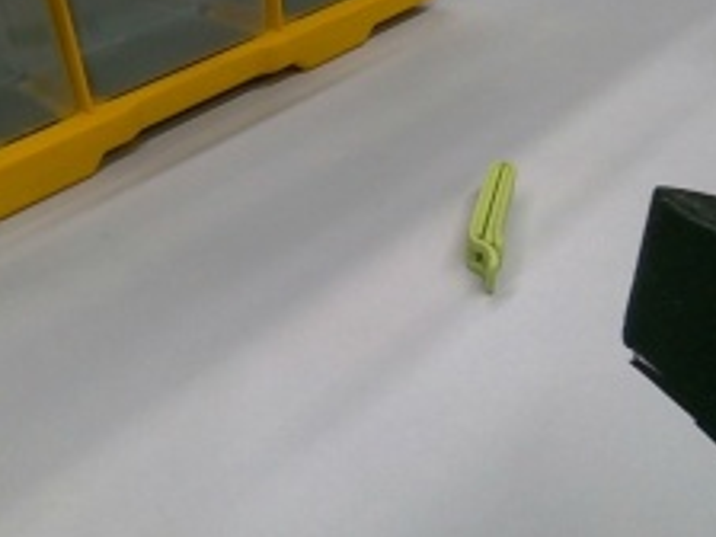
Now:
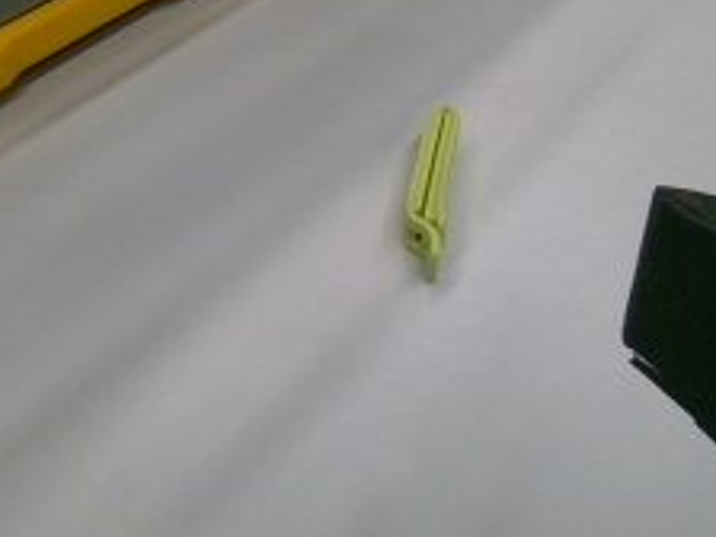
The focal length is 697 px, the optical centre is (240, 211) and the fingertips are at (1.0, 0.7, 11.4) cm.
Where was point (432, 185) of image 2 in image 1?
[491, 215]
